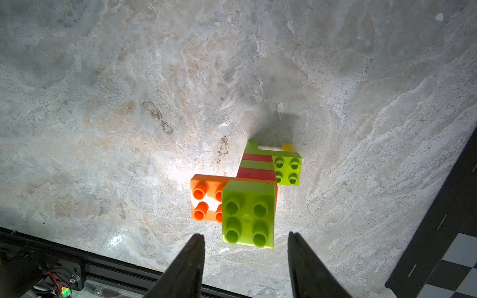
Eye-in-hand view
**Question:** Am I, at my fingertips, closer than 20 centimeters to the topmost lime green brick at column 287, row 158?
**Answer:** yes

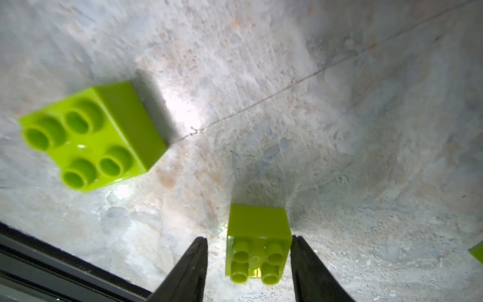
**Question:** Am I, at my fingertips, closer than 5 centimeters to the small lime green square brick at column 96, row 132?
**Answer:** no

